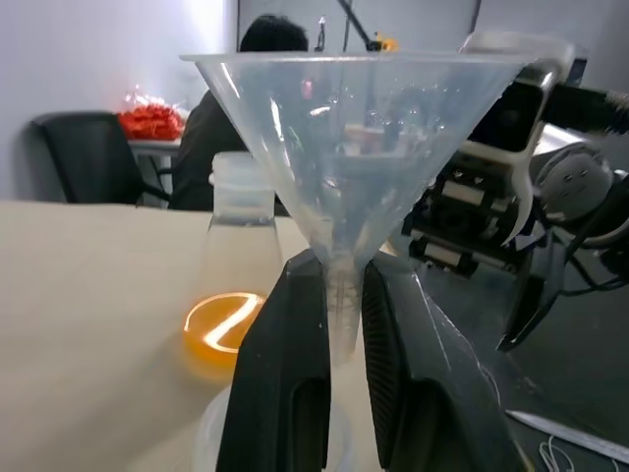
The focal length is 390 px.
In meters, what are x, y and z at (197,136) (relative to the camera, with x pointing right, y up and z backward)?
(-0.269, 0.233, -0.886)

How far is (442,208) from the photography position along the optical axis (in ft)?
0.634

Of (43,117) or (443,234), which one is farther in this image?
(43,117)

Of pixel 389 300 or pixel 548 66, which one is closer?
pixel 389 300

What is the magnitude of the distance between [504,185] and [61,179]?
41.21 inches

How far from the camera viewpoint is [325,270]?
91 millimetres

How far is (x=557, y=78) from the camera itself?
0.155 metres

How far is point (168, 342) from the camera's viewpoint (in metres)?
0.317

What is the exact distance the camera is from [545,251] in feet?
0.631

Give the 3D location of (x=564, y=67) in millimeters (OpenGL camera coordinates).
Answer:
(102, 70, -157)

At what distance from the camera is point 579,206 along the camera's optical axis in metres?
0.221

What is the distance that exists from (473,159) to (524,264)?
5.7 centimetres

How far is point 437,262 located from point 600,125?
0.093 meters

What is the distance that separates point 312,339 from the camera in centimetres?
6.2

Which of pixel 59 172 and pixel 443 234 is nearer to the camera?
pixel 443 234

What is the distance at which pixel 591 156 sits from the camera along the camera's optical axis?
21.4 cm

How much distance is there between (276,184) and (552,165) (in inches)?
7.96

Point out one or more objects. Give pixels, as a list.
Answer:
- person (203, 143)
- dark chair (88, 148)
